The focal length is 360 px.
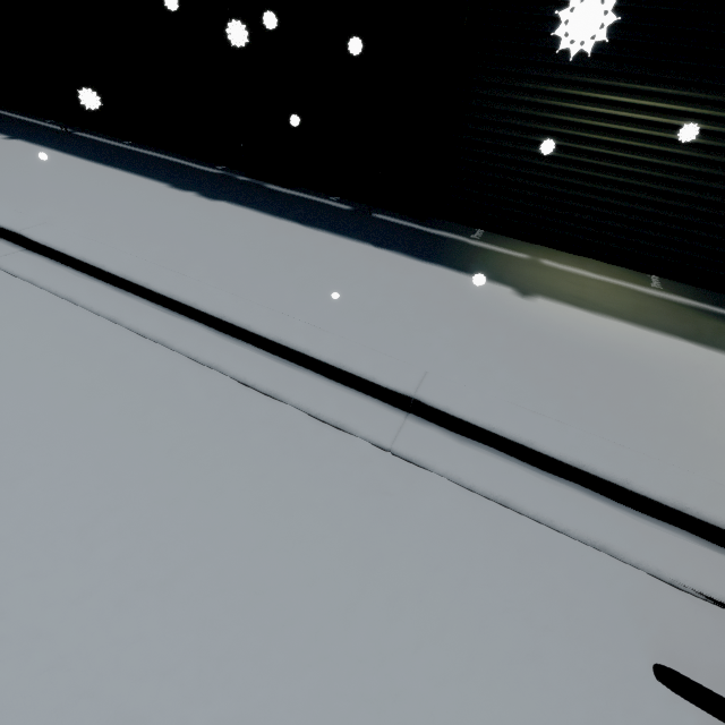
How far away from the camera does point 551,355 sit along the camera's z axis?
3533mm

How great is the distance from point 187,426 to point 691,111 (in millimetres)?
6380

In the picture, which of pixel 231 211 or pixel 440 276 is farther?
pixel 231 211

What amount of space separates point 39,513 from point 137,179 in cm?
589

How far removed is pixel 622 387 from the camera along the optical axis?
326cm

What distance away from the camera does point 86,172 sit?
6.11 metres

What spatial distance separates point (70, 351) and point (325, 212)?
4021 millimetres

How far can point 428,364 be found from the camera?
127 inches

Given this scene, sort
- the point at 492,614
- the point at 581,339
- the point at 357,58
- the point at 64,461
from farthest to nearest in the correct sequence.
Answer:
the point at 357,58 → the point at 581,339 → the point at 64,461 → the point at 492,614

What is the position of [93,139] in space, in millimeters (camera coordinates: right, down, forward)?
(-5714, -4728, 7699)

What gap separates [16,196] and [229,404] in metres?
5.04

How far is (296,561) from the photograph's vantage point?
2.15 metres

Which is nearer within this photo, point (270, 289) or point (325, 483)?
point (325, 483)

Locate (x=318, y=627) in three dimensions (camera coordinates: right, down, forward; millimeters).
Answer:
(-231, 1401, 1920)

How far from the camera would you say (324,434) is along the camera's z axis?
2.87 m

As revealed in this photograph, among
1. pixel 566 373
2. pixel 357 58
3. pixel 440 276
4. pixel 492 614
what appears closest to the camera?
pixel 492 614

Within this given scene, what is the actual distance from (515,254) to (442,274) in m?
1.56

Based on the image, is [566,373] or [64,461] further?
[566,373]

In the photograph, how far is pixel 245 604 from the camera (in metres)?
1.97

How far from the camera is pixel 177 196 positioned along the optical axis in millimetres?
5676

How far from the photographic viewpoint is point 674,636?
2059mm

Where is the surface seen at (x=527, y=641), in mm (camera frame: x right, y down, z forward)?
(889, 1506, 1955)

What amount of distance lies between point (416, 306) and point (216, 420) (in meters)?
2.30
